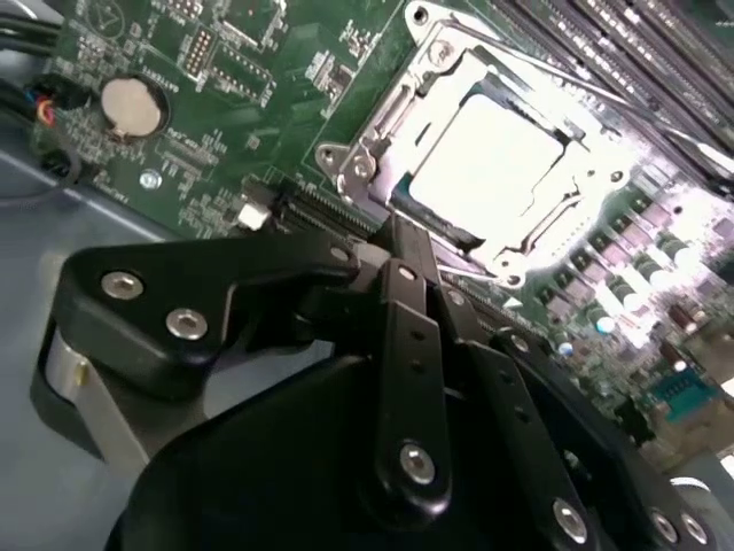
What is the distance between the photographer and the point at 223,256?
0.310ft

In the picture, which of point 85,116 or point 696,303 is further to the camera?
point 696,303

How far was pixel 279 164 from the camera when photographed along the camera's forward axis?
0.563 ft

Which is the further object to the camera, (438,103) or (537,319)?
(537,319)

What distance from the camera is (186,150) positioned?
0.556ft

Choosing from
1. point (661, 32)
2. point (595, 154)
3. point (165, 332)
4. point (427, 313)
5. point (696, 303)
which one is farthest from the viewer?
point (696, 303)

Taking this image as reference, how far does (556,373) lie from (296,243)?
0.075 m

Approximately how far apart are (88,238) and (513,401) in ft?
0.510

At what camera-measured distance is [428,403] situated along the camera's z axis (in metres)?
0.078

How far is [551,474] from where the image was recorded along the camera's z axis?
0.245 ft

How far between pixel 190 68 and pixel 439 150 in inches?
3.56

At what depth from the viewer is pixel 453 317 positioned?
0.383ft

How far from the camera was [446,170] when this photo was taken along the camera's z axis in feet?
0.536

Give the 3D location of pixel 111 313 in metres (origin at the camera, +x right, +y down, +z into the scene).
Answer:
(-0.039, 0.006, 0.070)

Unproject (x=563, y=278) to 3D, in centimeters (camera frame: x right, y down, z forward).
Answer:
(8.4, 0.3, 19.3)

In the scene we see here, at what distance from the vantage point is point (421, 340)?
0.094 meters

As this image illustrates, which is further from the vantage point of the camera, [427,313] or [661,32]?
[661,32]

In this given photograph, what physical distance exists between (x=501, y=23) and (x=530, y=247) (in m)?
0.083

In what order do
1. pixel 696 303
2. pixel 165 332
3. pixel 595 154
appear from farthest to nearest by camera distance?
pixel 696 303, pixel 595 154, pixel 165 332

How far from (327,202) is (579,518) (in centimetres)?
13.6

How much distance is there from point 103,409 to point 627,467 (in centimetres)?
9.7

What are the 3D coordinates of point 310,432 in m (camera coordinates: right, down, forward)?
(-0.009, 0.025, 0.072)

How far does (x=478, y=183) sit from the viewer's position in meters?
0.165
